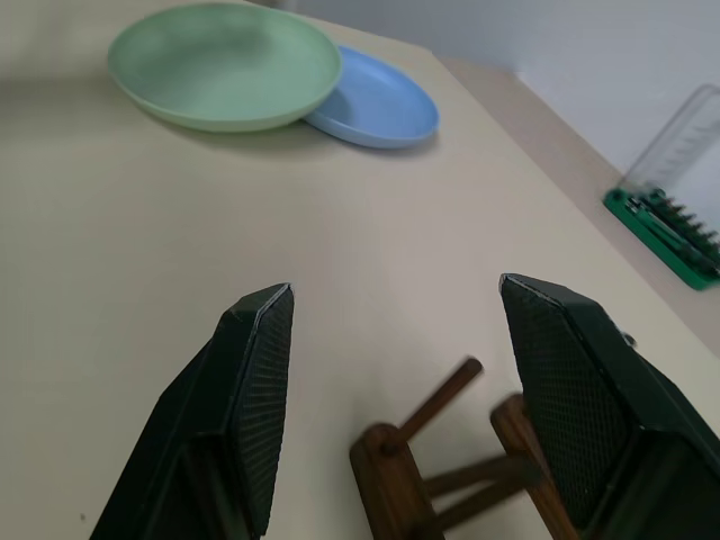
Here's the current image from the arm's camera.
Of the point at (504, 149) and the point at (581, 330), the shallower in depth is the point at (581, 330).
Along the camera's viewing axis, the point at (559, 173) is 22 inches out.
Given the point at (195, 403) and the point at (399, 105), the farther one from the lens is the point at (399, 105).
